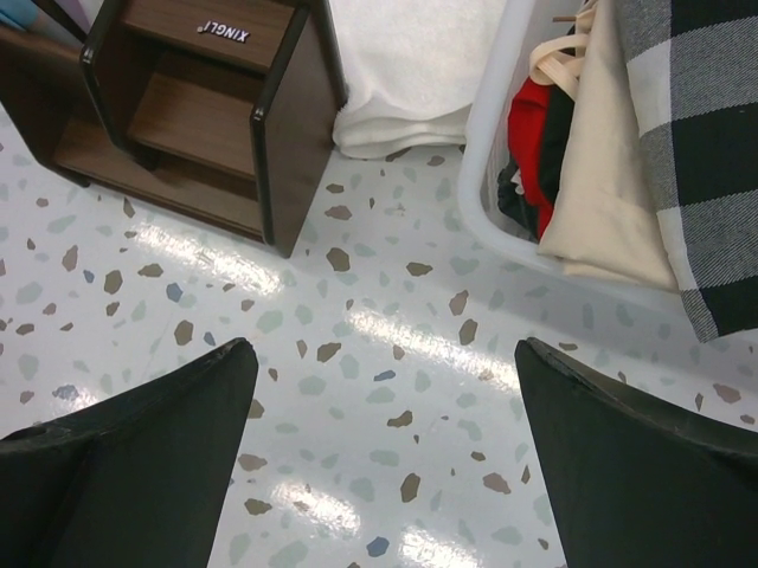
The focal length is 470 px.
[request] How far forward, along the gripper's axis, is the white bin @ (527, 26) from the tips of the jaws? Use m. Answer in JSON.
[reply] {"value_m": 0.221}
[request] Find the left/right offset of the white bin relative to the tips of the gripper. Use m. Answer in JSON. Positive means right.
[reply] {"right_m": 0.085}
